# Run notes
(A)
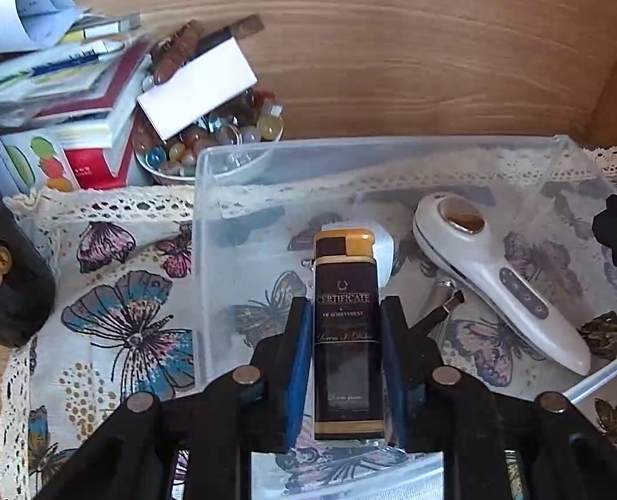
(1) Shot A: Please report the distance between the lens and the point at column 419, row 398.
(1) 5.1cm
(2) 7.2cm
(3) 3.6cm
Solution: (2)
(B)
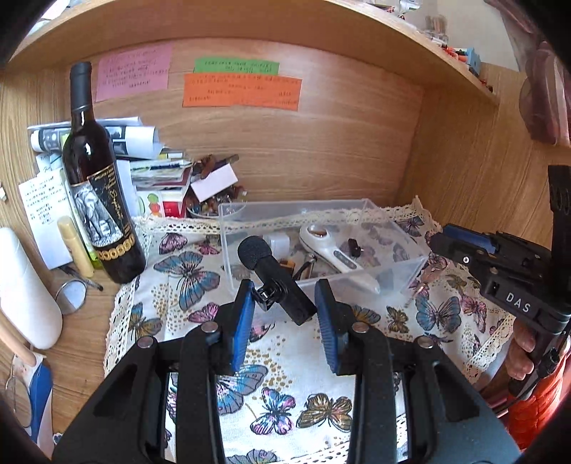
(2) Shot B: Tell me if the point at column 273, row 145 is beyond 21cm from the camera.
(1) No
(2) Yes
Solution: (2)
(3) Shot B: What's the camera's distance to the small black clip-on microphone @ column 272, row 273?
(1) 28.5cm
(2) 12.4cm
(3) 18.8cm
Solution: (2)
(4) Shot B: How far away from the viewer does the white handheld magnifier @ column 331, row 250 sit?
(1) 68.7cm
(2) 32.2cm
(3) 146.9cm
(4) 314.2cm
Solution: (2)
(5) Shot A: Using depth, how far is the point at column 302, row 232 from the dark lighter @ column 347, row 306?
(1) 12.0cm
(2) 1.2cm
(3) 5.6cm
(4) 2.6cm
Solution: (1)
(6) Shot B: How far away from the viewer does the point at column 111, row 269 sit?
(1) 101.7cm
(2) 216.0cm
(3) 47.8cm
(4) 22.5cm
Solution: (4)
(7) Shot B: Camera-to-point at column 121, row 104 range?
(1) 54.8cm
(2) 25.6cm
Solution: (2)
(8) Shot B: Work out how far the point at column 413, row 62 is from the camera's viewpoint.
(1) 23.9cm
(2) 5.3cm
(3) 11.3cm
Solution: (1)
